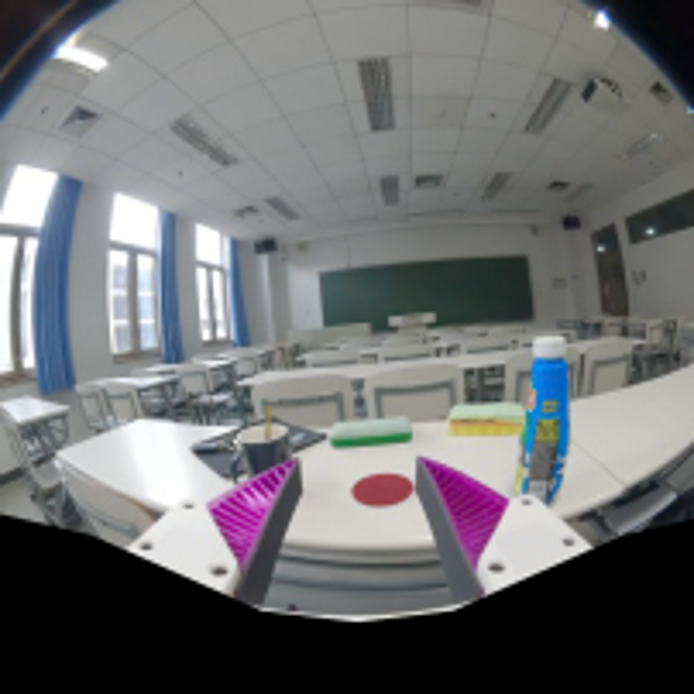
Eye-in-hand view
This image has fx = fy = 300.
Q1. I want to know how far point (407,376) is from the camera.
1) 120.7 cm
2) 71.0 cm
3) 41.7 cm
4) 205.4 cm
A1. 1) 120.7 cm

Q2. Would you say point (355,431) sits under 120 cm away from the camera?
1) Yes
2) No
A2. 1) Yes

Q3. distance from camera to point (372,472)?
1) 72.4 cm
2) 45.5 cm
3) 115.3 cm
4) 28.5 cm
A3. 2) 45.5 cm

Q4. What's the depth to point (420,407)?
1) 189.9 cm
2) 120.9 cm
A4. 2) 120.9 cm

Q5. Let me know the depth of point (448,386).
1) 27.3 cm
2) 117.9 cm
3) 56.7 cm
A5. 2) 117.9 cm

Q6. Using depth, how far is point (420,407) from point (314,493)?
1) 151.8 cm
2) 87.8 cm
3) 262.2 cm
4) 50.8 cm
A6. 2) 87.8 cm

